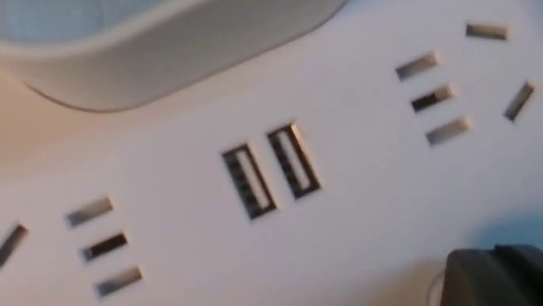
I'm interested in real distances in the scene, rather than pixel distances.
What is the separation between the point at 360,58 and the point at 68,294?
0.186ft

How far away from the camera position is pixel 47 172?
0.105 meters

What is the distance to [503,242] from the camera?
11.3 centimetres

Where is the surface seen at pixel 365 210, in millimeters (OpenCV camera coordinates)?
(14, 9, 110)

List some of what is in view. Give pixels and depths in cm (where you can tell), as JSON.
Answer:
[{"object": "round button", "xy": [434, 300], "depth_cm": 11.0}, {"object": "cup-shaped holder", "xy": [158, 27]}]

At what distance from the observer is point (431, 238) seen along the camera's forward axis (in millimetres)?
111

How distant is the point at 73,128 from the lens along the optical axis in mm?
106

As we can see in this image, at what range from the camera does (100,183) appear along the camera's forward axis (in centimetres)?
10.6

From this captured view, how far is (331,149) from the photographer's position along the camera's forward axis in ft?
0.359

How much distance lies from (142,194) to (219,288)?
18 mm

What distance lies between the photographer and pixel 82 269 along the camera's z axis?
4.11 inches

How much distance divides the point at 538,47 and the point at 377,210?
0.037 meters

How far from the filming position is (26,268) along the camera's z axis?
0.104m

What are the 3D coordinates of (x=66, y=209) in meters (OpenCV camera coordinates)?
(-0.030, 0.008, 0.105)
